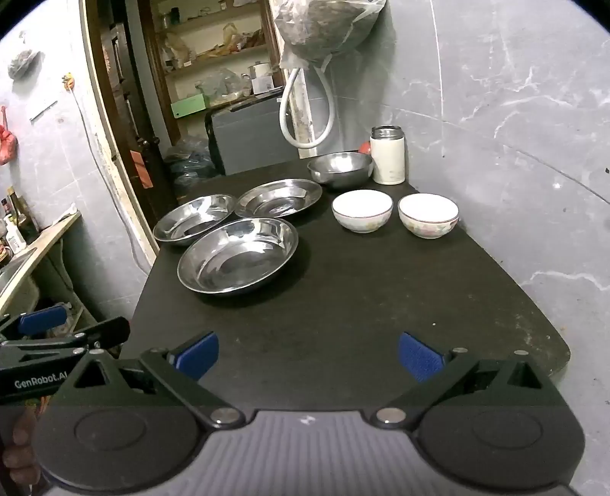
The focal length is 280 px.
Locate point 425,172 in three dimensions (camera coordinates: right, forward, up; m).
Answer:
(0.201, 0.451, 0.159)

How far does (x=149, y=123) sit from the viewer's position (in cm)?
131.2

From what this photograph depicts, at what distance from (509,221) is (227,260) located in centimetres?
37.3

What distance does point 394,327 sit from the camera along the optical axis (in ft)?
0.866

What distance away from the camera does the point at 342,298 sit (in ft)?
1.007

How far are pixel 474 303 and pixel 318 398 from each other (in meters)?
0.187

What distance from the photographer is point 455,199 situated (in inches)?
15.04

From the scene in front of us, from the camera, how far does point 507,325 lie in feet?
0.763

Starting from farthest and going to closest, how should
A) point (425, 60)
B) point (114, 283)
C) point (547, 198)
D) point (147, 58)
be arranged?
point (147, 58), point (114, 283), point (425, 60), point (547, 198)

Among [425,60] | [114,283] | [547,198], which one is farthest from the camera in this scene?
[114,283]

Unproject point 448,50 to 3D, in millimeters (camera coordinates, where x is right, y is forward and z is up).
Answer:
(183, 265, 282)

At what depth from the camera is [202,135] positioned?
1.878 meters

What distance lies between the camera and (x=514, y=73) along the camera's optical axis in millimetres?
183

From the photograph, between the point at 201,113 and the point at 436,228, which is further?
the point at 201,113

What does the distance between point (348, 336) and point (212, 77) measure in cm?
216.4

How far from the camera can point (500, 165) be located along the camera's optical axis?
264 millimetres

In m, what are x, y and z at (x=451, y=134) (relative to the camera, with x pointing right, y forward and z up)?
(0.202, 0.342, 0.185)

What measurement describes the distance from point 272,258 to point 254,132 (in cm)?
105.0

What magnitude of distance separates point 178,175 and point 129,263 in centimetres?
84.9

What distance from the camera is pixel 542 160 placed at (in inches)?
7.71

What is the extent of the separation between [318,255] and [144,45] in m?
2.258

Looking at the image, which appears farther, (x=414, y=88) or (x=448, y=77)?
(x=414, y=88)

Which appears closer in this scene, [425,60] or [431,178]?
[425,60]
